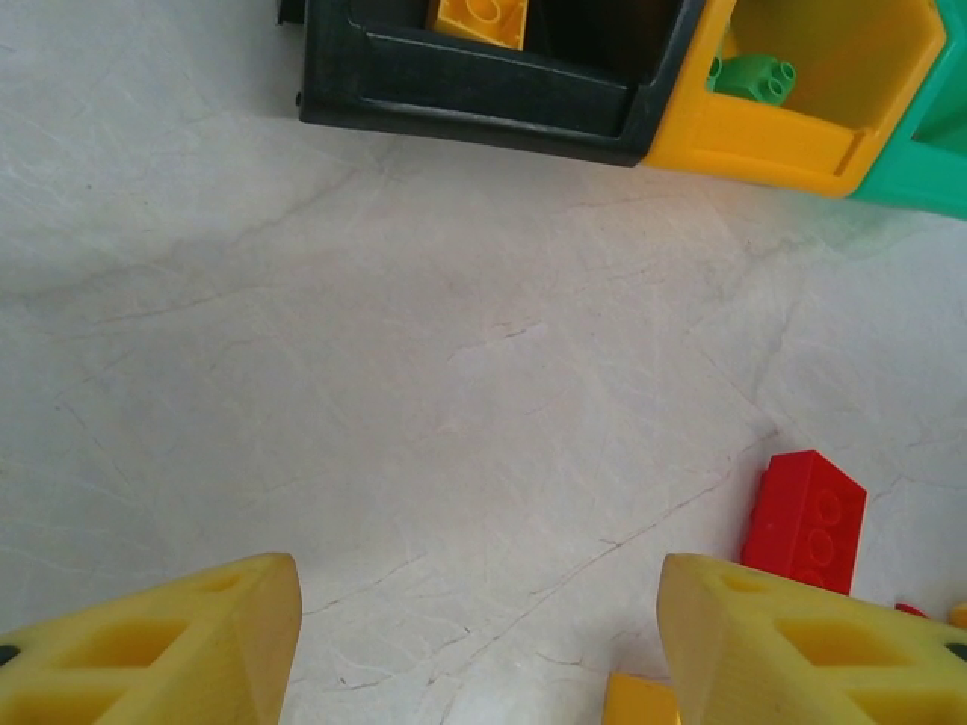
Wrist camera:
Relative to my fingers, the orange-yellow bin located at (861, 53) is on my right.
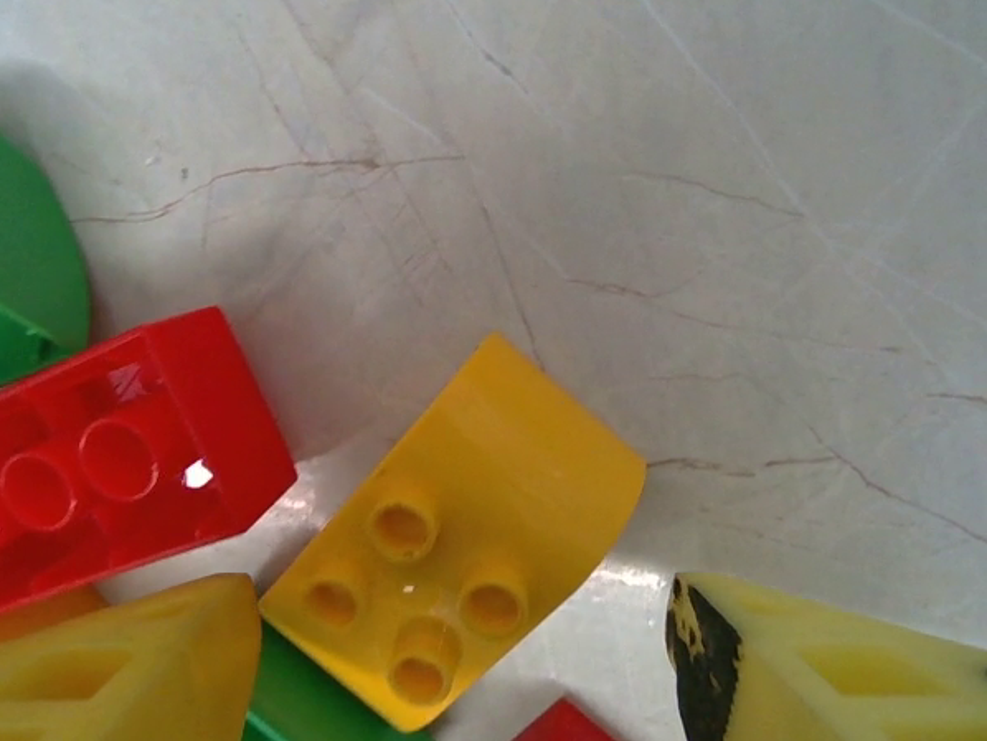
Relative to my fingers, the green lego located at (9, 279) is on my left.
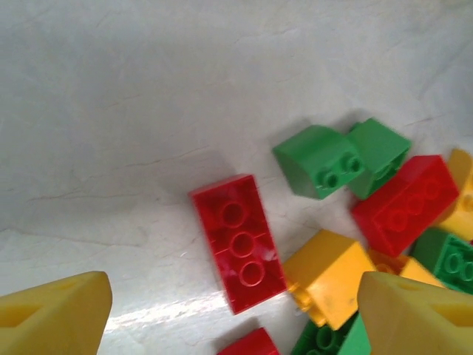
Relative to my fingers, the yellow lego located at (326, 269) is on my right.
